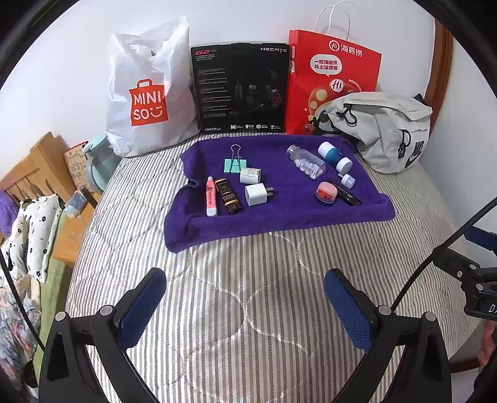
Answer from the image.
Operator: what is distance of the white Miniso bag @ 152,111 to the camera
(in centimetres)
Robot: 32.1 centimetres.
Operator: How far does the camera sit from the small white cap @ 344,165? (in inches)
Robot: 13.0 inches.
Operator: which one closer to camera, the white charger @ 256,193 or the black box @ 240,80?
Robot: The white charger.
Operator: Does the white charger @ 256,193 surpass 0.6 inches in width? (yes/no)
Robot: Yes.
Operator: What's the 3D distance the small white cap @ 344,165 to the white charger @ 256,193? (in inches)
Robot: 7.5 inches.
